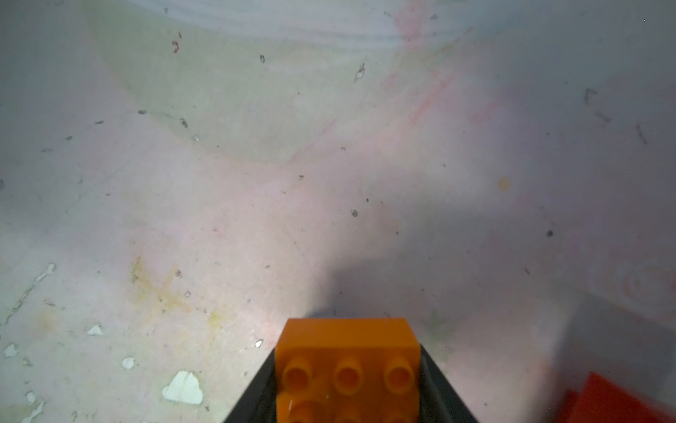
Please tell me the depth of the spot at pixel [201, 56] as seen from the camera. approx. 0.115 m
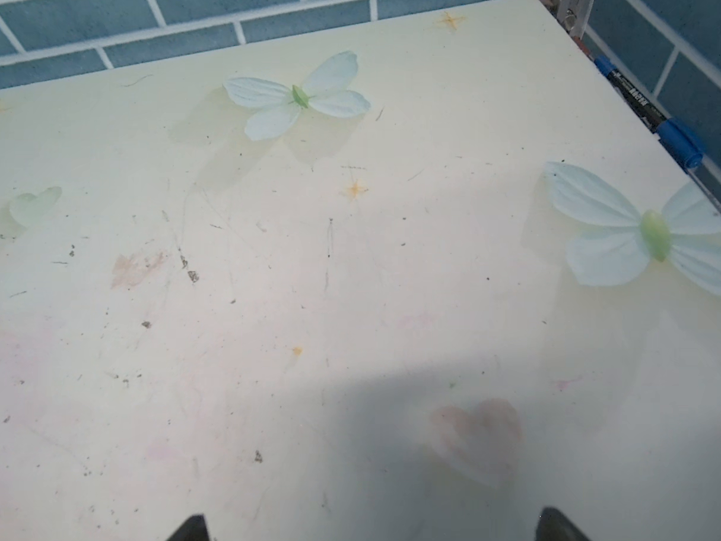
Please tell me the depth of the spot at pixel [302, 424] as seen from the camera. approx. 0.167 m
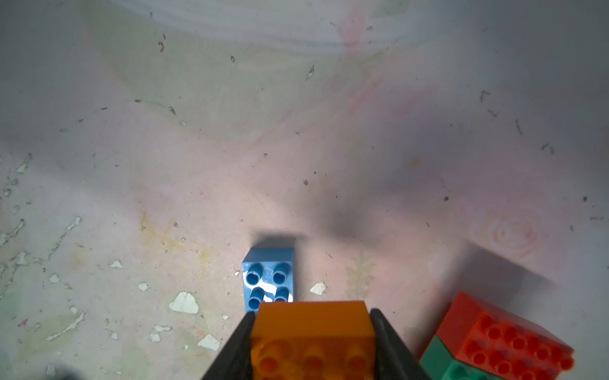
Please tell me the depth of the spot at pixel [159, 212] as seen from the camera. approx. 0.147 m
